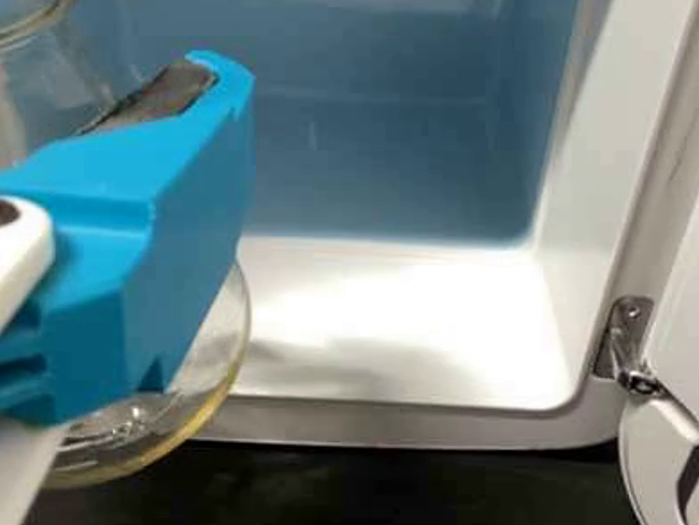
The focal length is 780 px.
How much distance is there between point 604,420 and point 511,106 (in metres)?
0.160

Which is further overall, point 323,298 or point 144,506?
point 323,298

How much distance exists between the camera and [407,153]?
369 millimetres

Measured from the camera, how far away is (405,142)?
14.81 inches

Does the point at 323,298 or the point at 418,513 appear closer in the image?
the point at 418,513

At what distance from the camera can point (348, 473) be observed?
0.271 meters

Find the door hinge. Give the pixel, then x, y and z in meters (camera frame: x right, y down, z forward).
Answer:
(626, 348), at (0.082, 0.025, 0.234)

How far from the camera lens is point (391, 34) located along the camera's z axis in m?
0.388

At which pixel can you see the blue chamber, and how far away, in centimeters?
(388, 45), 39.2 centimeters

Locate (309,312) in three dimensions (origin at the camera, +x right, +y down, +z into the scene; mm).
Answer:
(-15, 18, 289)

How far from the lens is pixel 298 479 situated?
10.60 inches

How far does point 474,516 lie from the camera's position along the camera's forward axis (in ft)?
0.853

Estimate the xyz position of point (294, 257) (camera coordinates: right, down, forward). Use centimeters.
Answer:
(-2.2, -0.2, 31.2)

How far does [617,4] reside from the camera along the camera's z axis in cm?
22.2

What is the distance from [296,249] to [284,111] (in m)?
0.107

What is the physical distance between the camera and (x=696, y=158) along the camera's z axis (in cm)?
19.6

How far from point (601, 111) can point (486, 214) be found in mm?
103

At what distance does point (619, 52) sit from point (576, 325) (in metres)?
0.087

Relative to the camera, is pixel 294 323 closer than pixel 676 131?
No
